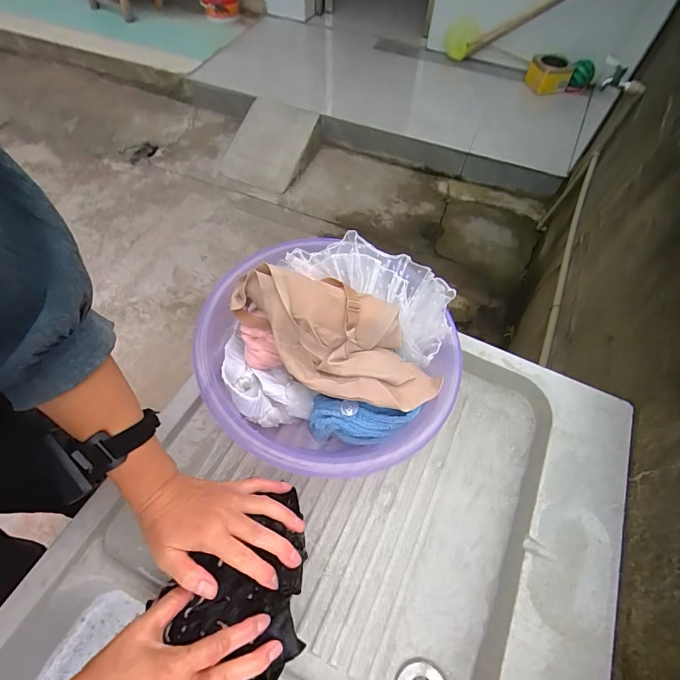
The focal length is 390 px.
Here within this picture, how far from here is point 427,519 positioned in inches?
19.42

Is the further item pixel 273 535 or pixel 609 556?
pixel 609 556

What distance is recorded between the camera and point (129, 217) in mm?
1747

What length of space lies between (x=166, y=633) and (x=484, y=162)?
1845 millimetres

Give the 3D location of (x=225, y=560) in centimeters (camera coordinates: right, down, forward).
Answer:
(-10.4, 20.1, 35.2)

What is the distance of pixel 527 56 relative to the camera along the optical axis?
76.66 inches

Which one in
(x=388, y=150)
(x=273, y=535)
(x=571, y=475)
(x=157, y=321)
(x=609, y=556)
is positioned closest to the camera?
(x=273, y=535)

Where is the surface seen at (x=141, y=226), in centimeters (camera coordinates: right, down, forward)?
(-88.6, -50.5, 172.3)

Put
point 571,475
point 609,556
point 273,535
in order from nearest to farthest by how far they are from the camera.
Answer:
point 273,535 → point 609,556 → point 571,475

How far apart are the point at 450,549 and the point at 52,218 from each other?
0.526 m

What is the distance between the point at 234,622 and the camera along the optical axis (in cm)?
34.0

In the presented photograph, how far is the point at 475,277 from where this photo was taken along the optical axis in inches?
64.18

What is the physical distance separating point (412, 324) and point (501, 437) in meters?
0.216

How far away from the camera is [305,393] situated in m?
0.487

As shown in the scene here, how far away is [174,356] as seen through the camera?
4.584ft

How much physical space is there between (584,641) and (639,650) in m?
0.046

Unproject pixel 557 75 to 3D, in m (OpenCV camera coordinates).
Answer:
(1.036, -1.257, 1.836)

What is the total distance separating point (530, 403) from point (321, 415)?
314 millimetres

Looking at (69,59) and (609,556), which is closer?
(609,556)

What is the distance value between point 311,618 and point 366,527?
0.367 ft

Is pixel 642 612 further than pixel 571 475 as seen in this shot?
No

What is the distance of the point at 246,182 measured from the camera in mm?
1768

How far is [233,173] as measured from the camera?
1785mm
